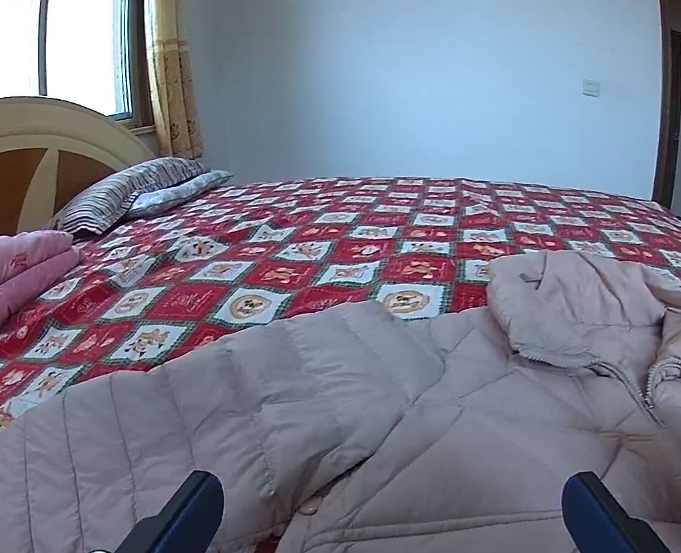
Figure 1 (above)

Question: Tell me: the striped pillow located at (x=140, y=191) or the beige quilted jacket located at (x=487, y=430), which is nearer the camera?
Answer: The beige quilted jacket is closer.

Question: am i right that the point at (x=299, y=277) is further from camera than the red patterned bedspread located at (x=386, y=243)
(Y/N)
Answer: N

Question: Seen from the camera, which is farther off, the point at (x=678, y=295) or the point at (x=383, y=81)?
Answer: The point at (x=383, y=81) is farther.

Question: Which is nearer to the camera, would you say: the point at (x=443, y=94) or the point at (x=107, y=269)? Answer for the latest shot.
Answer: the point at (x=107, y=269)

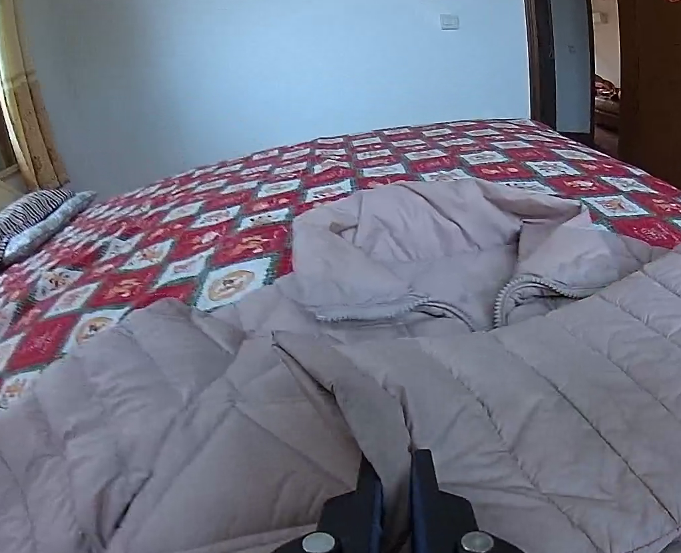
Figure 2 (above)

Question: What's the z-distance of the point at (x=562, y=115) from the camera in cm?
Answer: Around 351.8 cm.

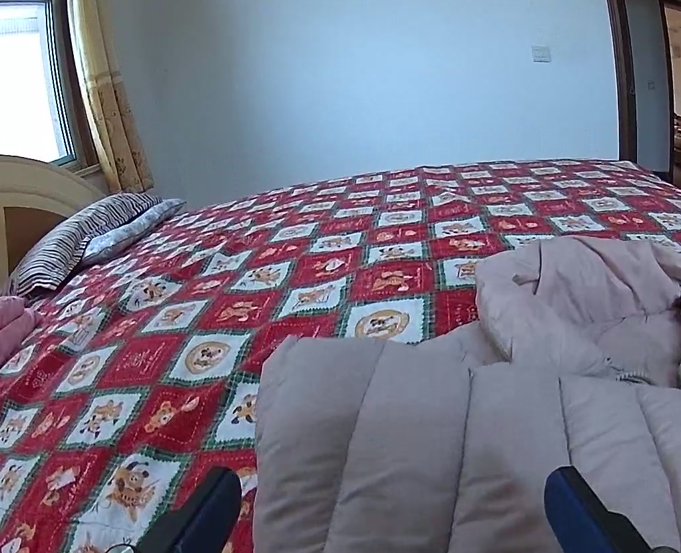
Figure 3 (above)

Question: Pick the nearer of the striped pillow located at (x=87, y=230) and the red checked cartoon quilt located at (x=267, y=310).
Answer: Looks like the red checked cartoon quilt.

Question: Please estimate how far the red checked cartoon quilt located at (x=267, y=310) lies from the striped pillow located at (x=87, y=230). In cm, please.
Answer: I get 94.7 cm.

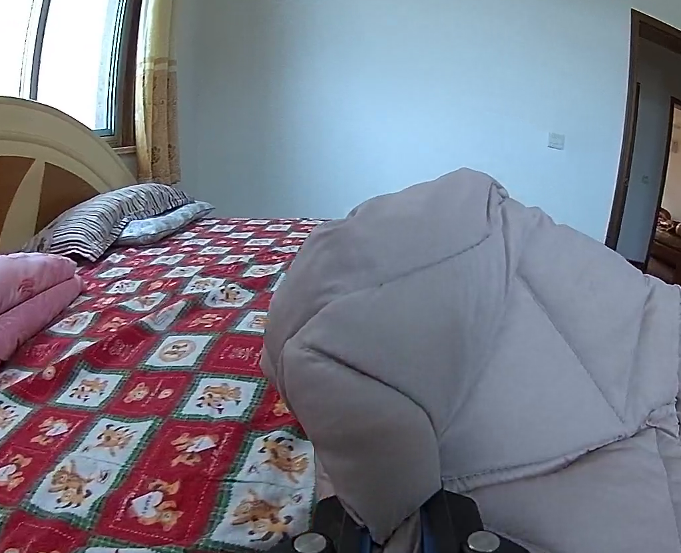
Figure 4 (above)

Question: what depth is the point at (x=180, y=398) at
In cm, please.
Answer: Its depth is about 43.9 cm.

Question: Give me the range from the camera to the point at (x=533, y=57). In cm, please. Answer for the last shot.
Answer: I'd say 190.3 cm.

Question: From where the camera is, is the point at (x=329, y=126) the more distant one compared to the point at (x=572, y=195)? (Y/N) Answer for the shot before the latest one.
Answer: Y

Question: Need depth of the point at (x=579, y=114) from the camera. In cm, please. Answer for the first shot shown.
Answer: It's 181.1 cm away.

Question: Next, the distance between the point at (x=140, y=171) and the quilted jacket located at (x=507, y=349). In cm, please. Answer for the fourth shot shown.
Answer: Just about 190.1 cm.

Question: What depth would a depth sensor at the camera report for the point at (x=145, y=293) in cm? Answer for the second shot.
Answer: Somewhere near 48.0 cm.

